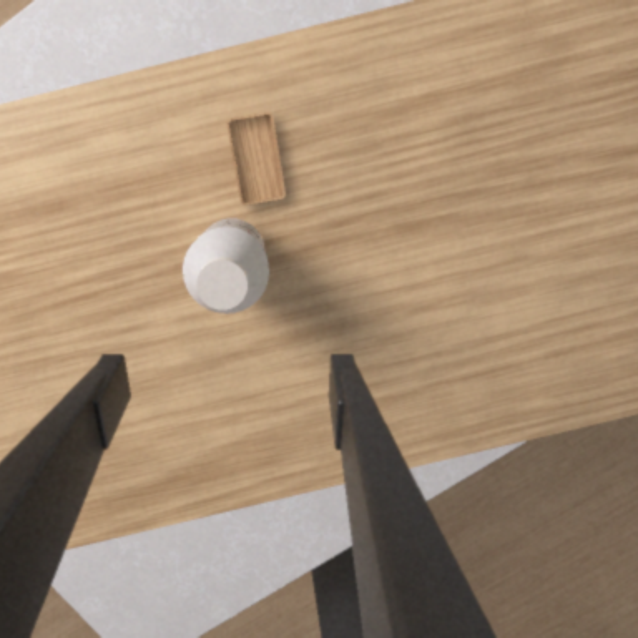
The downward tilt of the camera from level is 74°.
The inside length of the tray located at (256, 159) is 2.6 in.
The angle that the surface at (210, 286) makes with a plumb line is 90°.
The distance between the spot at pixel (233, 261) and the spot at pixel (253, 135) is 6.9 in.
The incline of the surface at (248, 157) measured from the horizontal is 0°.
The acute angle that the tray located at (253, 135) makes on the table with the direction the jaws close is 81°.
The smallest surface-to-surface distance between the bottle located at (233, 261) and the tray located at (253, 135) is 0.5 in.
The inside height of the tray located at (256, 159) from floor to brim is 0.3 in.
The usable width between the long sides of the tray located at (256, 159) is 1.4 in.
